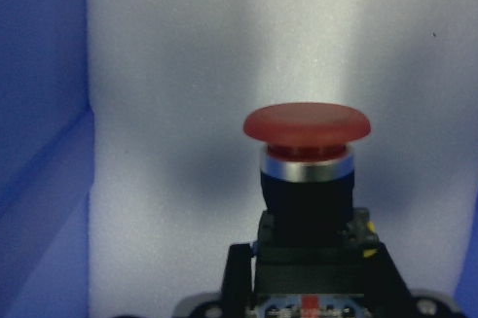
in the photo, which way should the gripper shift sideways to get in line with the blue bin at (24, 111)?
Answer:
Left
Is the blue bin at (24, 111) found to the left or right of the red button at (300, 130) in this wrist-cam image?
Answer:
Left
